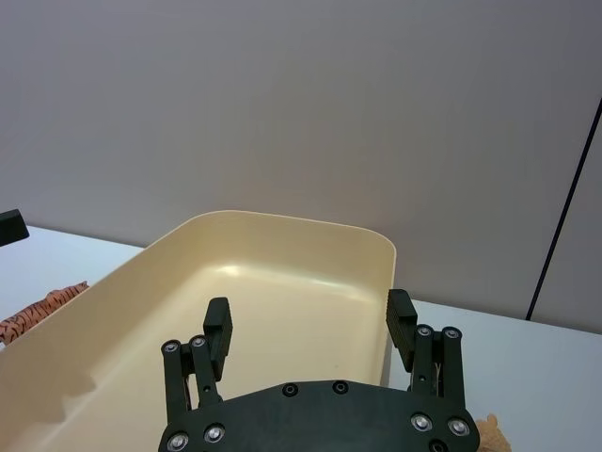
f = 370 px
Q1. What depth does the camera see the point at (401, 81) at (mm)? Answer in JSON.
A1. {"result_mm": 356}

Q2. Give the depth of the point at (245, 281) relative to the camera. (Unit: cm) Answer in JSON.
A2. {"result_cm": 45.7}

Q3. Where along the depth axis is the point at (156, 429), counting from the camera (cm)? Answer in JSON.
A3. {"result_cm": 28.8}

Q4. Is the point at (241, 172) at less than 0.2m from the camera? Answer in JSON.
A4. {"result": false}

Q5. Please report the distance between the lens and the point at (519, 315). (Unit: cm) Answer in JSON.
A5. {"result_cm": 42.8}

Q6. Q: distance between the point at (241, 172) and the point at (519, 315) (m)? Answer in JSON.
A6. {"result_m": 0.370}

